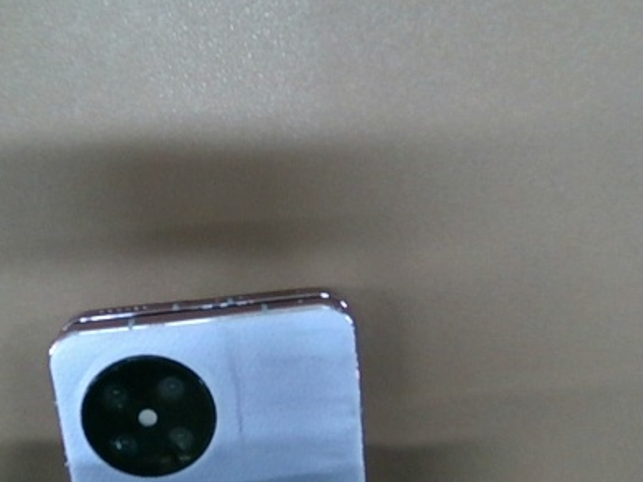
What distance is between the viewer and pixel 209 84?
0.150 meters

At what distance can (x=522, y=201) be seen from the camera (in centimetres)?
16.7

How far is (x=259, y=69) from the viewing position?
15.1cm

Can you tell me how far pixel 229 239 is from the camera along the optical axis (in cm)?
15.8

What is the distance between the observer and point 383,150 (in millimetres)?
159

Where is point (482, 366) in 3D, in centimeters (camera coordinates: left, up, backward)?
(-4.3, -3.4, -17.5)

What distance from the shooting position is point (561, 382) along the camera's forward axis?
0.589 ft

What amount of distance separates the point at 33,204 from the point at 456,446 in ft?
0.425

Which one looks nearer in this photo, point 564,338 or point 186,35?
point 186,35

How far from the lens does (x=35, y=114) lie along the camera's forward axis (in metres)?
0.145

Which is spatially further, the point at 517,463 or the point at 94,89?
the point at 517,463

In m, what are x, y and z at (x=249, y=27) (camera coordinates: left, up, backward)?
(0.017, 0.049, -0.149)

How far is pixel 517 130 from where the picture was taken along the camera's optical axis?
0.163 meters

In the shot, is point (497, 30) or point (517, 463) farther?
point (517, 463)

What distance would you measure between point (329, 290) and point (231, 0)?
0.073 metres

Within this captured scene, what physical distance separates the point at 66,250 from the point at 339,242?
0.223 feet

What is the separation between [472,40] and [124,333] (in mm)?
108

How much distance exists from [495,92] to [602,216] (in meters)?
0.044

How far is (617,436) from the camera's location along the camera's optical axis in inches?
7.31

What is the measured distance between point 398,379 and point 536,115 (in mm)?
76

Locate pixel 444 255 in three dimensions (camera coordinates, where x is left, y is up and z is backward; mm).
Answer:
(-31, -4, -167)
